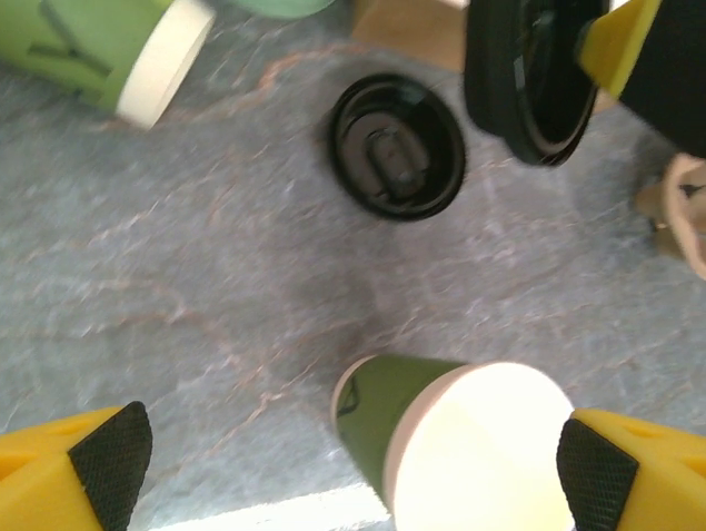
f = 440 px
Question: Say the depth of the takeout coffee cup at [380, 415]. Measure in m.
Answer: 0.185m

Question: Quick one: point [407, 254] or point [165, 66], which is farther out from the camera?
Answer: point [407, 254]

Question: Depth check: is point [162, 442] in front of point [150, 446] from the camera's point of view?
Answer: no

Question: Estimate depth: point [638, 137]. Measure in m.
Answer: 0.369m

